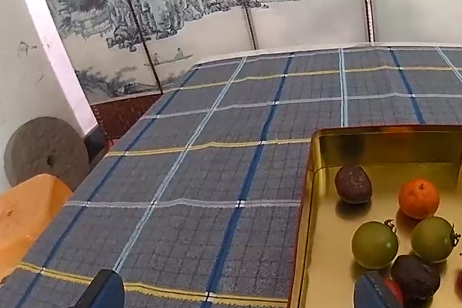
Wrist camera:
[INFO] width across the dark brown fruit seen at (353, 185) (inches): 1.4
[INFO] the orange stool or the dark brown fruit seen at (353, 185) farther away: orange stool
